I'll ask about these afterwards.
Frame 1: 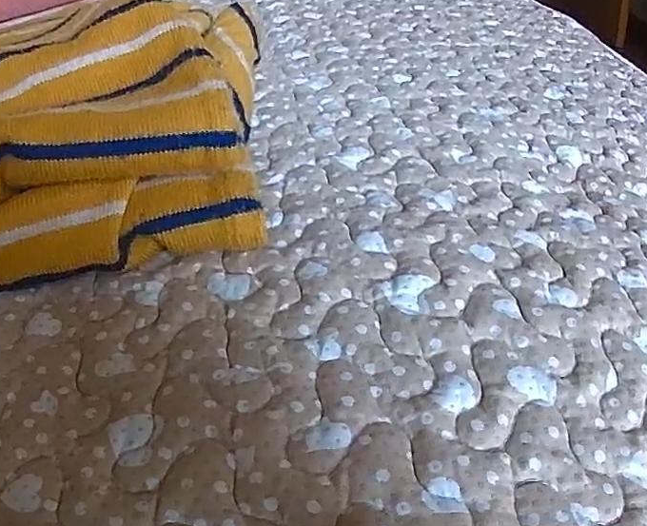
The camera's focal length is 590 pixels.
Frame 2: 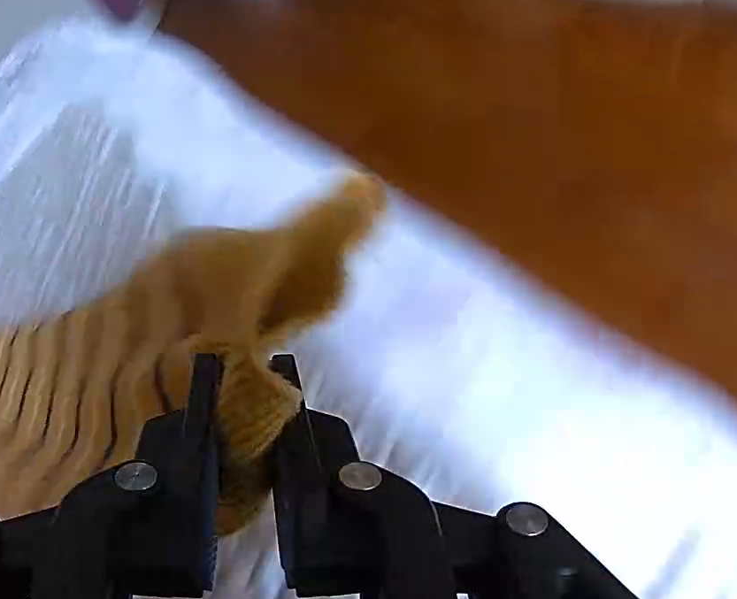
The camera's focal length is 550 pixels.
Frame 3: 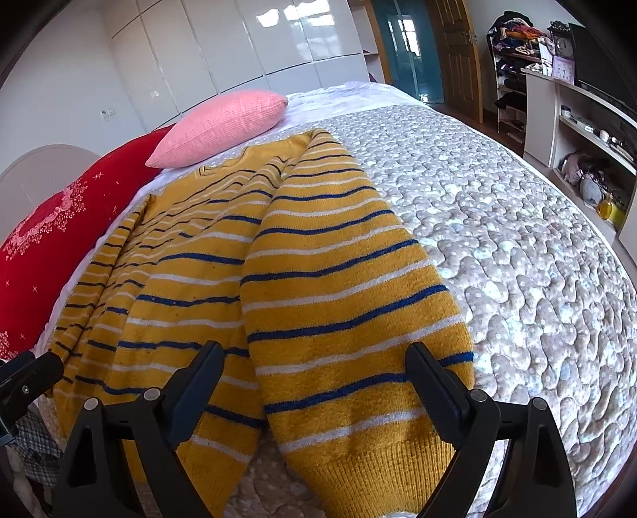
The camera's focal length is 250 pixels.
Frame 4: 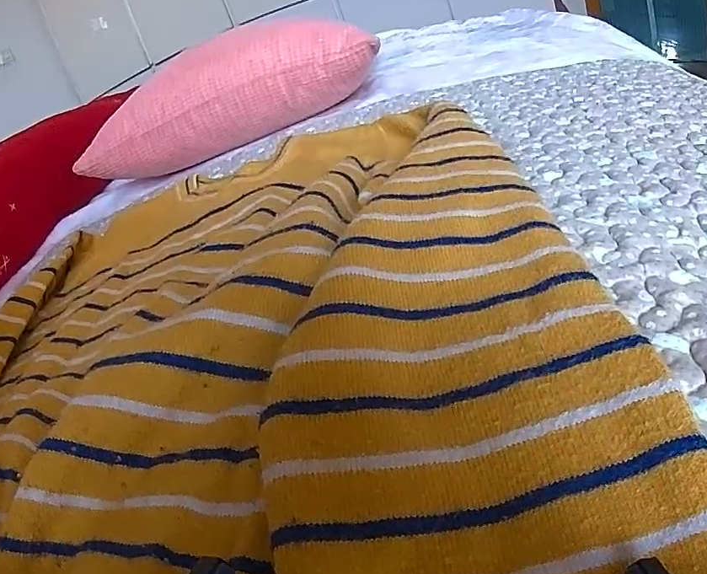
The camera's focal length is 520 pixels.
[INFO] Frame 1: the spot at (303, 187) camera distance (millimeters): 235
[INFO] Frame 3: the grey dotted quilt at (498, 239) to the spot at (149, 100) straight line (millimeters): 2569
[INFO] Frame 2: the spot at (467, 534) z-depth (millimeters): 77
